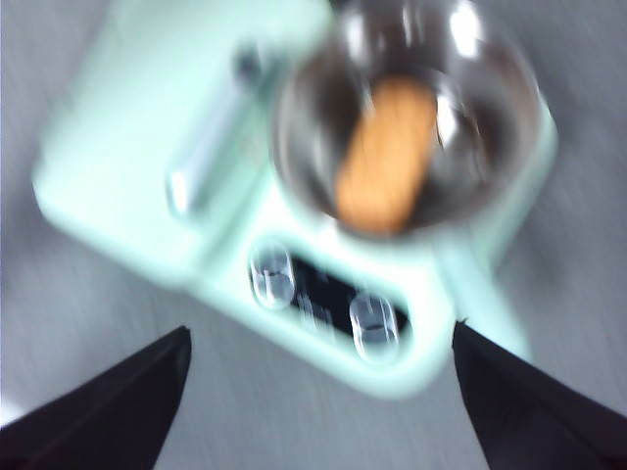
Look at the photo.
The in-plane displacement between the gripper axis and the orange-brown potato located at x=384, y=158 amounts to 1.4 in to the right and 0.8 in up.
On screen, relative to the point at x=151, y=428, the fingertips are higher.
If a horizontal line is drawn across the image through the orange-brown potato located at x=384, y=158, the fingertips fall below it.
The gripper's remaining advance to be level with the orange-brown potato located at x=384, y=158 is 5.9 in.
